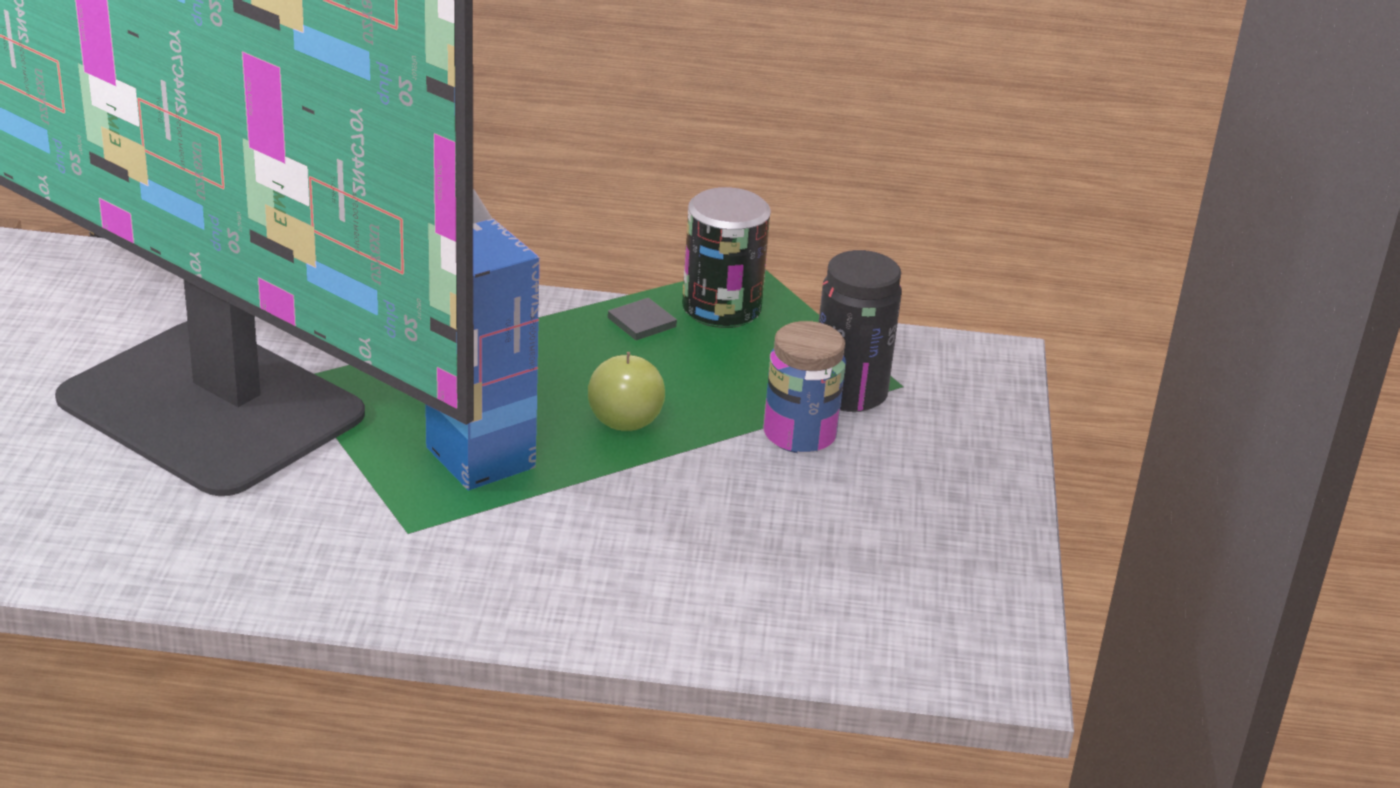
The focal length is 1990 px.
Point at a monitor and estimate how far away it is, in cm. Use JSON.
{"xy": [257, 207], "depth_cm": 150.0}
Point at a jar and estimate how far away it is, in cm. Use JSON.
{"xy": [804, 387], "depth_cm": 161.7}
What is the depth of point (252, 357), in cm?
164.0
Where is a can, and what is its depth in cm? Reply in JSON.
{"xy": [725, 257], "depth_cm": 177.3}
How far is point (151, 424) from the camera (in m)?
1.621
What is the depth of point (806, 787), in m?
2.587
